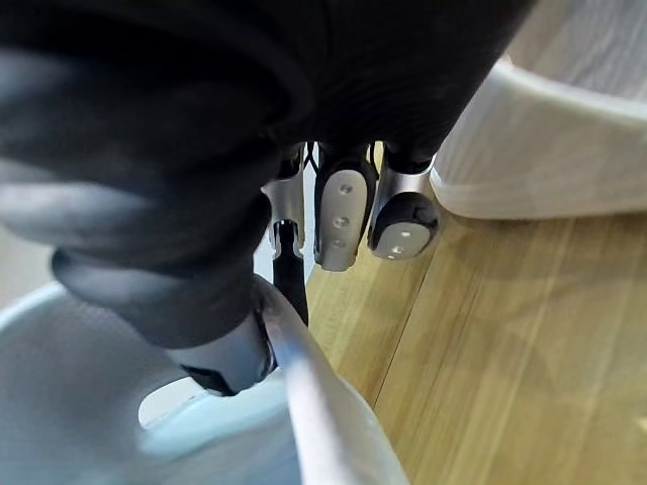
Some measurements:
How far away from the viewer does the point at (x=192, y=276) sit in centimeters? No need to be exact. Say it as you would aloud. six centimetres
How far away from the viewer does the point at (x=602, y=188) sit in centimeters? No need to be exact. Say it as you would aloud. ten centimetres
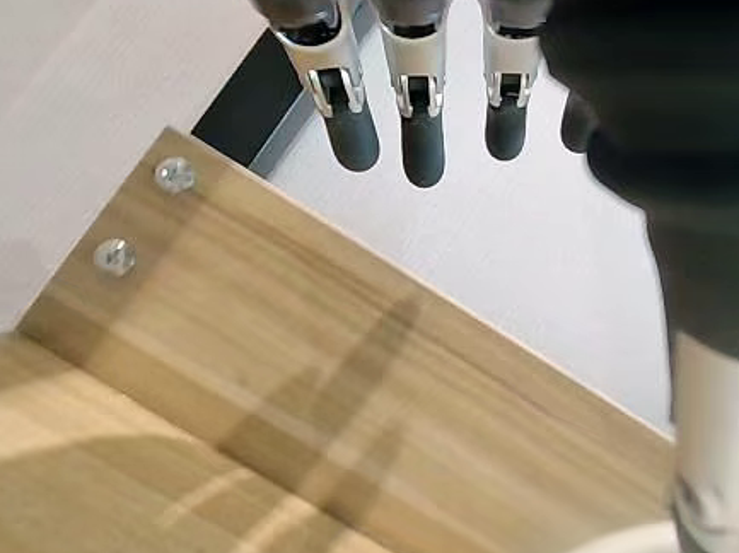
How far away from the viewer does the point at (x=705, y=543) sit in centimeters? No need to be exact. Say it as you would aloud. seven centimetres
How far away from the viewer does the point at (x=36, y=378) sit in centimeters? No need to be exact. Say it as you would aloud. thirteen centimetres
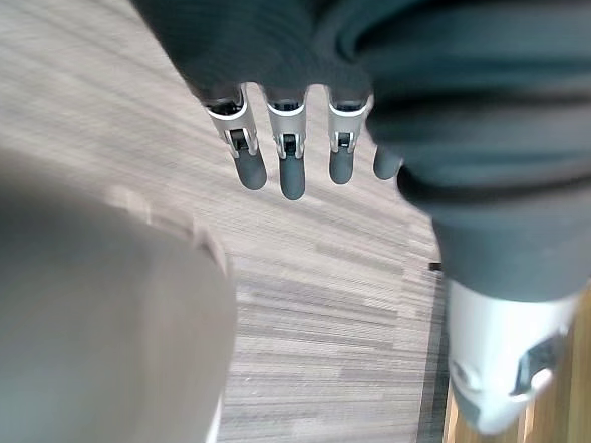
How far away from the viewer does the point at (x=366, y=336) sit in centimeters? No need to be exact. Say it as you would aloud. seventy centimetres
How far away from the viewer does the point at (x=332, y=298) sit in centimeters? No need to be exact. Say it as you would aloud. sixty-six centimetres
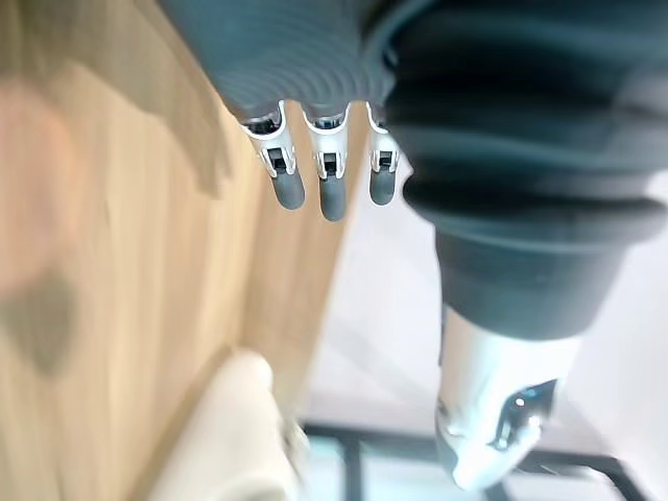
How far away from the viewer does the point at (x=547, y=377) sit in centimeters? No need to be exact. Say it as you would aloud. seven centimetres
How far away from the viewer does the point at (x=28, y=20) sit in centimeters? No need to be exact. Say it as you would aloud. six centimetres
